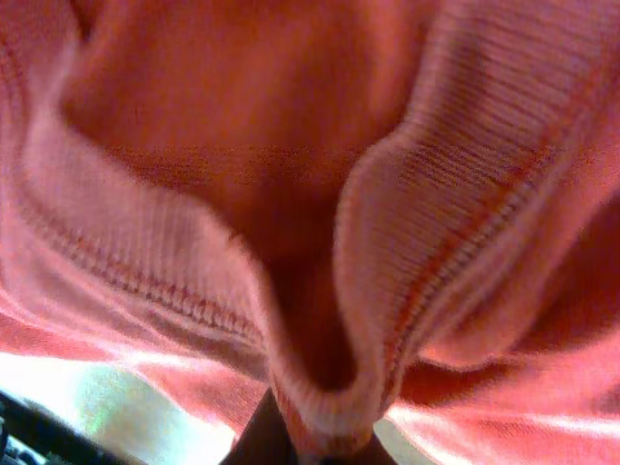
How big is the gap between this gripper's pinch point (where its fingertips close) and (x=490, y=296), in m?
0.047

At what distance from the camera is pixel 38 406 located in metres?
0.434

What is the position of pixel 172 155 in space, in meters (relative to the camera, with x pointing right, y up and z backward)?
(-0.036, 0.020, -0.110)

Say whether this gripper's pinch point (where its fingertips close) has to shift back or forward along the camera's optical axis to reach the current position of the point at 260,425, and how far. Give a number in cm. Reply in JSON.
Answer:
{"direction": "back", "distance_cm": 3.1}

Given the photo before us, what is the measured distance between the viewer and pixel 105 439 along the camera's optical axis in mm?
378

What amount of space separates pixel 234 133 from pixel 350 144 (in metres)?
0.030

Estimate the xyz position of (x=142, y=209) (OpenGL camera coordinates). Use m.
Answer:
(-0.045, 0.006, -0.112)

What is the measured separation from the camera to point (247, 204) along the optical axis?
10.7 centimetres

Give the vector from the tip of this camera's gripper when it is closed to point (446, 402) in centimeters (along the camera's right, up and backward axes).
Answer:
(3.9, -1.3, -2.3)

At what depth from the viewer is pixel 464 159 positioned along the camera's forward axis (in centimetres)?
8.7

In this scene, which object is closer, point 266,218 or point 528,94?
point 528,94

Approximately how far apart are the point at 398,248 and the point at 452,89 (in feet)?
0.114

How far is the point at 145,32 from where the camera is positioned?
107 millimetres

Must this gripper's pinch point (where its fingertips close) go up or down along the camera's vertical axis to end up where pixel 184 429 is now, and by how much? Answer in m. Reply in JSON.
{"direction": "down", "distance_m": 0.095}

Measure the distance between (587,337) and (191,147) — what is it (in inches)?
4.13

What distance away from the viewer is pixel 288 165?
10.4cm

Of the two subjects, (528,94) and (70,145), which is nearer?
(528,94)

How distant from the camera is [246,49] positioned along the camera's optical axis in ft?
0.331

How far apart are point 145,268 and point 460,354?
0.085 m

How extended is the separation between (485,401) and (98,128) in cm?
13.0

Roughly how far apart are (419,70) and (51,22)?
105mm

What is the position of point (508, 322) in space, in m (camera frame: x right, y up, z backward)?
(0.047, -0.021, -0.099)

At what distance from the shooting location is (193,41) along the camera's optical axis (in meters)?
0.105

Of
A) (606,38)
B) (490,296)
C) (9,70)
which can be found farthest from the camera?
(9,70)

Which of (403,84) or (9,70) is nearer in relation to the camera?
(403,84)

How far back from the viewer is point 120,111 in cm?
11.2

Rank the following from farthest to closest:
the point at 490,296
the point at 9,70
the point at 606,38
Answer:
the point at 9,70 > the point at 490,296 > the point at 606,38
